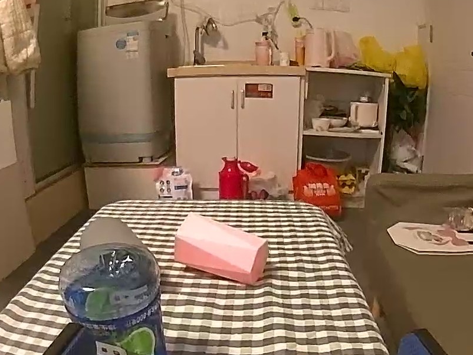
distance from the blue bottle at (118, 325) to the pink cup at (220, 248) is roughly 193 millimeters
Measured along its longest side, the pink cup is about 107 millimeters.
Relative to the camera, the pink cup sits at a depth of 396 millimeters.
